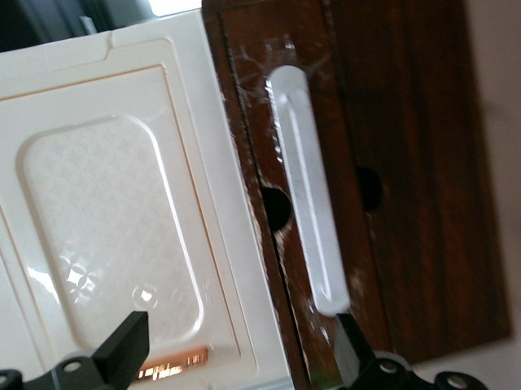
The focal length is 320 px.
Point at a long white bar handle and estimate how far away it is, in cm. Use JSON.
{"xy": [308, 199], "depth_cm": 24.7}
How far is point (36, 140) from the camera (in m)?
0.25
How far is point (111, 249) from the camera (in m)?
0.27
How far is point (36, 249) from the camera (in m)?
0.27
